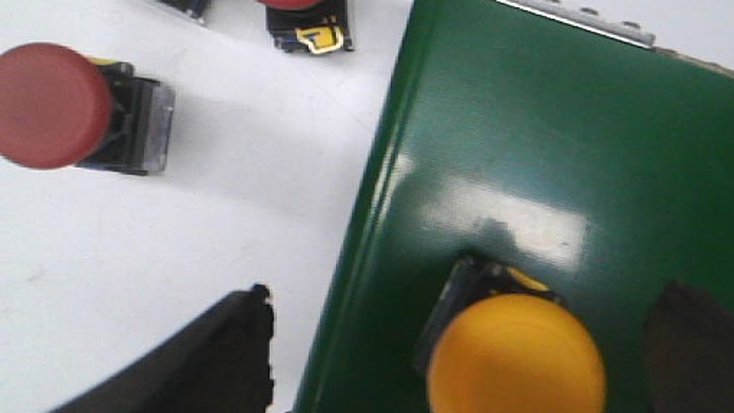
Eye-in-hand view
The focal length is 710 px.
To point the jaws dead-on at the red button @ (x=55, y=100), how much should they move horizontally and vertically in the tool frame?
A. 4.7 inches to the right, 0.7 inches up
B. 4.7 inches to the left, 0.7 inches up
B
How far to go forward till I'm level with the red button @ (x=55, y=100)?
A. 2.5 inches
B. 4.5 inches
B
